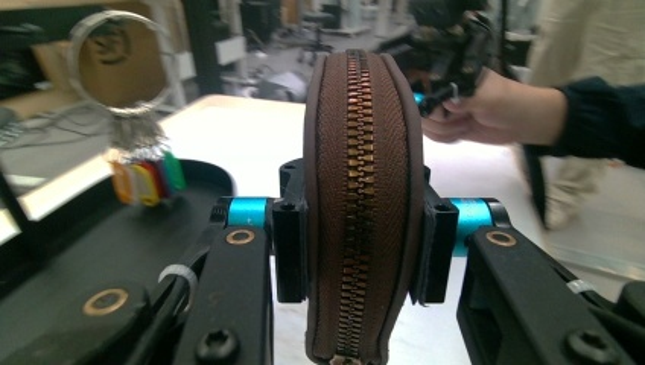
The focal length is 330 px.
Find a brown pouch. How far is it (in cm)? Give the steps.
Location: (364, 148)
Edge pixels: (308, 208), (422, 206)
Apparent size = √((422 − 308)² + (208 − 206)²) = 114 px
True size ≈ 2.6 cm
Depth = focal length × true size / apparent size = 330 × 2.6 / 114 = 7.5 cm
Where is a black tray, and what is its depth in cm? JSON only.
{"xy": [110, 242], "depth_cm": 30.7}
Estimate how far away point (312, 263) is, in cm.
8.0
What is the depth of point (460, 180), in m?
0.407
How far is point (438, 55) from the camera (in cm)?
26.9
